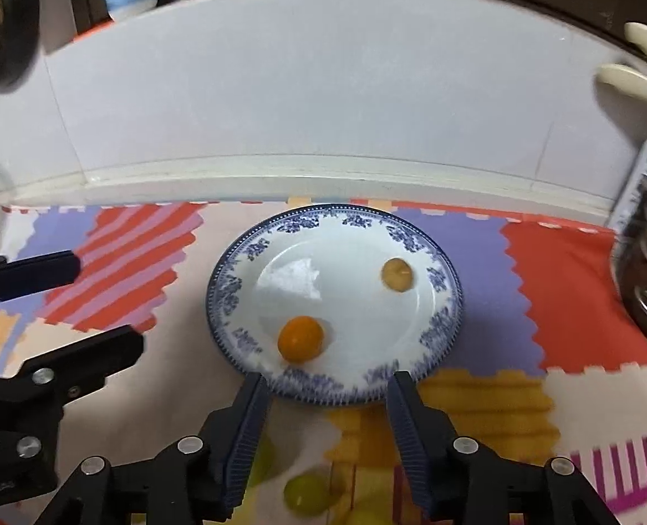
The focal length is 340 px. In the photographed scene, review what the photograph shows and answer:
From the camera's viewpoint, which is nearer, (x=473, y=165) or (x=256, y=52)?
(x=256, y=52)

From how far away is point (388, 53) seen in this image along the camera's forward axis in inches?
10.58

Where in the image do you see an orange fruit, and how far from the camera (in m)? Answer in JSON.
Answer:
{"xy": [300, 338], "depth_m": 0.239}

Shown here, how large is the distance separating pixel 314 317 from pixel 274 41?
0.845ft

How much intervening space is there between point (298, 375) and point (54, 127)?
0.463 metres

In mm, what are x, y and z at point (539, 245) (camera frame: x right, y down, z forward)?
(243, -24, 331)

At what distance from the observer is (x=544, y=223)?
1.115 feet

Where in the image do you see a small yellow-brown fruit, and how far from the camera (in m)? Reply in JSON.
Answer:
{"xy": [398, 273], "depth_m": 0.291}

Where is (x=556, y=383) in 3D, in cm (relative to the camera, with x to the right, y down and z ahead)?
(19.4, 9.7, 22.3)

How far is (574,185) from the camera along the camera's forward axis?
32.3 centimetres

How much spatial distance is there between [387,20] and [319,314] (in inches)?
10.60

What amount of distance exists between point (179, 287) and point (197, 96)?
0.663 feet

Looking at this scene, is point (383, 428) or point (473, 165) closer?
point (383, 428)

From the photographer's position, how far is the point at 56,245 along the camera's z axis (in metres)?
0.368

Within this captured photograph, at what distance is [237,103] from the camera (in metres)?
0.322

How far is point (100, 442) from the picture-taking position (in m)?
0.197

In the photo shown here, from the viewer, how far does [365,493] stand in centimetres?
18.0

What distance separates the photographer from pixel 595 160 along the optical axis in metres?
0.291

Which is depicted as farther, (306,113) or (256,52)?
(306,113)
